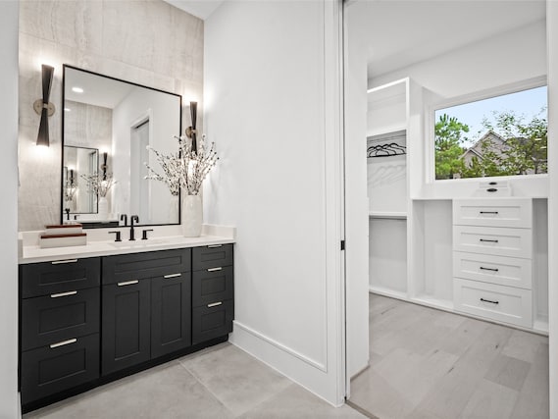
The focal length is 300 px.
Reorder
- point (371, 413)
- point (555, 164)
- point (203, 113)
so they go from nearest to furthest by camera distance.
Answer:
point (555, 164) < point (371, 413) < point (203, 113)

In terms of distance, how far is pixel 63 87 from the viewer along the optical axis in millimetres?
2135

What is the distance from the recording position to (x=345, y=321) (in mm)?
1747

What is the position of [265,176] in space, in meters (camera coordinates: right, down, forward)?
(-0.10, -0.24, 2.19)

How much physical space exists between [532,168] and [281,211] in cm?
247

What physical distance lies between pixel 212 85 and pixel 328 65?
4.46ft

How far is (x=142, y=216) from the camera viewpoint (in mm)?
2502

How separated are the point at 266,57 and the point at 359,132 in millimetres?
879

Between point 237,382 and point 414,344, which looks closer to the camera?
point 237,382

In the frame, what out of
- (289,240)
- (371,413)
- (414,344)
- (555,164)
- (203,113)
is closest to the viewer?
(555,164)

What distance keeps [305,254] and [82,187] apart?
67.9 inches

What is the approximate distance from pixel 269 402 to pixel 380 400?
24.9 inches

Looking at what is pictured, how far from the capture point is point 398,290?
371cm

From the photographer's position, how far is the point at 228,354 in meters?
2.24

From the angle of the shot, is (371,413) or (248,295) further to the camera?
(248,295)

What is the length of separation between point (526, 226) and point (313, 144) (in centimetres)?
223

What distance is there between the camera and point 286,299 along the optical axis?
6.60 ft

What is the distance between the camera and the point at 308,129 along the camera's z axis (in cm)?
187

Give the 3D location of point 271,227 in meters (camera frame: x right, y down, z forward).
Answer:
(-0.06, 0.13, 2.14)

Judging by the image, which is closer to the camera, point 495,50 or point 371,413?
point 371,413

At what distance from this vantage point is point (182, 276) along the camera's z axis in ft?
7.05

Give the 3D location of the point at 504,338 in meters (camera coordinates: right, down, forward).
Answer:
(1.88, 1.07, 2.51)

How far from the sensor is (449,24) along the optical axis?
2824 millimetres
